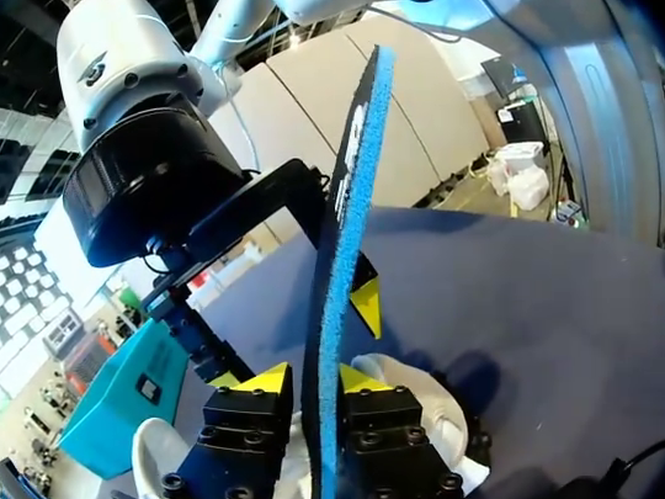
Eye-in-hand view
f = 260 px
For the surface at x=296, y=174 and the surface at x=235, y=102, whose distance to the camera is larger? The surface at x=235, y=102
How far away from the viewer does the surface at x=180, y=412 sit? Roughly 35.6 cm
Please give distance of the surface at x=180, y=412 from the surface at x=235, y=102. Roughly 211.7 cm
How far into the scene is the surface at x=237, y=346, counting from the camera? Roughly 46.9 cm
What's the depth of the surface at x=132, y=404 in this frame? Roughly 27.8 cm
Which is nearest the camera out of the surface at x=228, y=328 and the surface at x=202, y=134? The surface at x=202, y=134
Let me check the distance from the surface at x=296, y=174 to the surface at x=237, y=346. Roughly 44.9 cm
